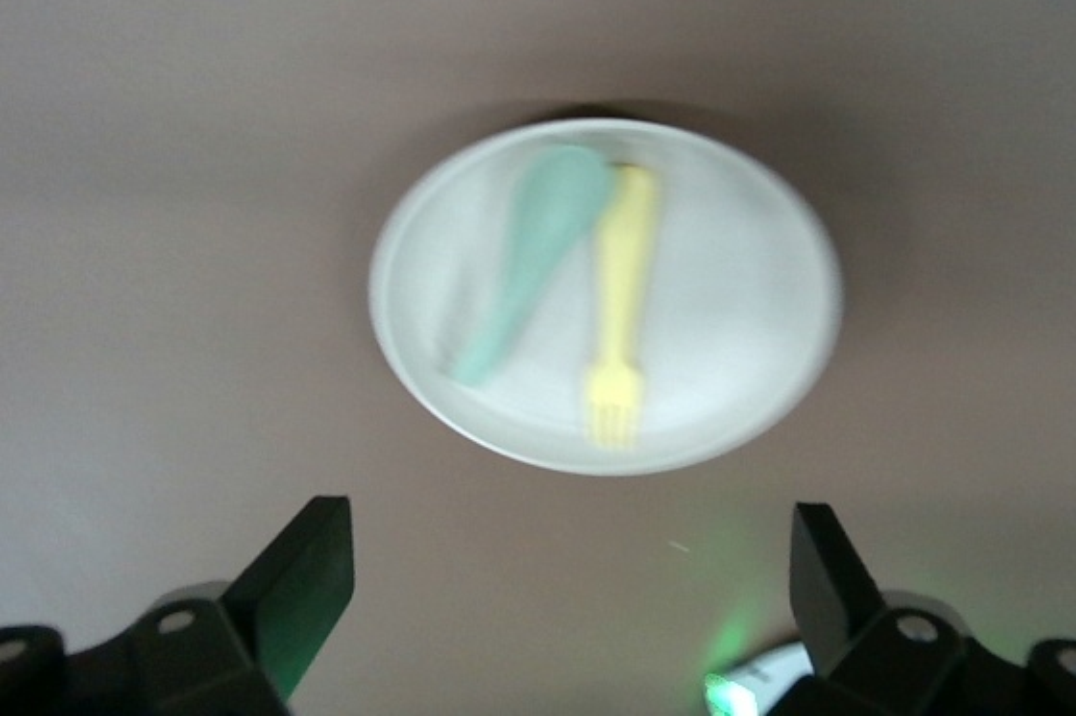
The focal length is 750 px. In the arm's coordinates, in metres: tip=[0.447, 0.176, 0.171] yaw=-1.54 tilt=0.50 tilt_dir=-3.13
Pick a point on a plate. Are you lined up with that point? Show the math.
Plate: at (740, 321)
Spot straight below the gripper: (596, 187)
Error right in the picture ~ 0.067 m
Error up in the picture ~ -0.078 m
Picture right, in the arm's axes = (cos(yaw), sin(yaw)) = (cos(-1.54), sin(-1.54)) = (0.031, -1.000)
Picture up, in the arm's axes = (-sin(yaw), cos(yaw)) = (1.000, 0.031)
Move = error right * picture right + error up * picture up = 0.067 * (0.031, -1.000) + (-0.078) * (1.000, 0.031) = (-0.076, -0.069) m
New position = tip + move = (0.447, 0.176) + (-0.076, -0.069) = (0.371, 0.107) m
Length of the move = sqrt((-0.076)**2 + (-0.069)**2) = 0.103 m
Lined up (within 0.02 m)? 0.103 >= 0.02, so no
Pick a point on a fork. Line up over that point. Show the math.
Fork: at (625, 227)
Spot straight below the gripper: (596, 187)
Error right in the picture ~ 0.012 m
Error up in the picture ~ -0.021 m
Picture right, in the arm's axes = (cos(yaw), sin(yaw)) = (cos(-1.54), sin(-1.54)) = (0.031, -1.000)
Picture up, in the arm's axes = (-sin(yaw), cos(yaw)) = (1.000, 0.031)
Move = error right * picture right + error up * picture up = 0.012 * (0.031, -1.000) + (-0.021) * (1.000, 0.031) = (-0.021, -0.013) m
New position = tip + move = (0.447, 0.176) + (-0.021, -0.013) = (0.426, 0.163) m
Length of the move = sqrt((-0.021)**2 + (-0.013)**2) = 0.025 m
Lined up before moving (within 0.02 m)? 0.025 >= 0.02, so no
